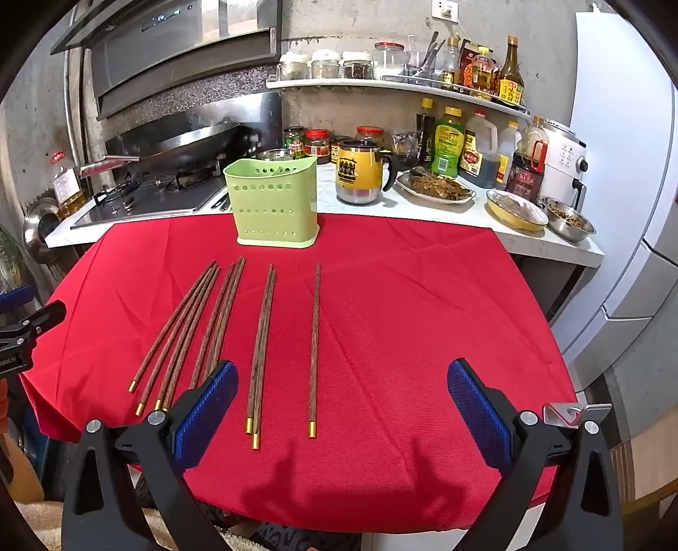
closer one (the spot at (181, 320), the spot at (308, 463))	The spot at (308, 463).
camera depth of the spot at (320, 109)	71.1 centimetres.
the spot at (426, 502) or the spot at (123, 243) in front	The spot at (426, 502).
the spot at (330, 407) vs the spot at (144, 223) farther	The spot at (144, 223).
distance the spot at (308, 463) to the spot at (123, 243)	60.8 centimetres.
